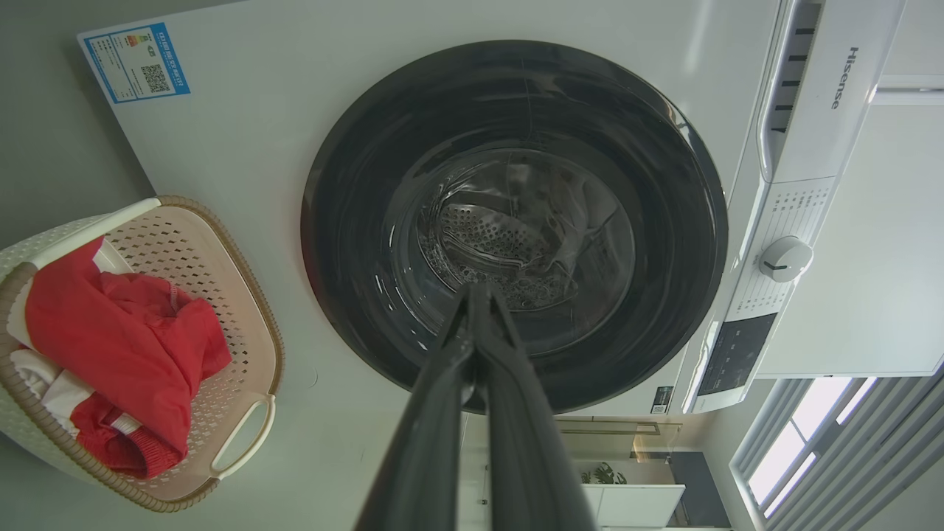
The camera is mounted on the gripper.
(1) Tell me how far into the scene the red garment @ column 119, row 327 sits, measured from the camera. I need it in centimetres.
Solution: 34.5 centimetres
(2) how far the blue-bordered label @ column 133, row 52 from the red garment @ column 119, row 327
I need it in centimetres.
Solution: 29.3 centimetres
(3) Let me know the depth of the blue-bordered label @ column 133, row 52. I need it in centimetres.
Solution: 36.0 centimetres
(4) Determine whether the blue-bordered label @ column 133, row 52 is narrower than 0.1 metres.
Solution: Yes
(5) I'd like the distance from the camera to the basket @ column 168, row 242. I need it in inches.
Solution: 15.8 inches
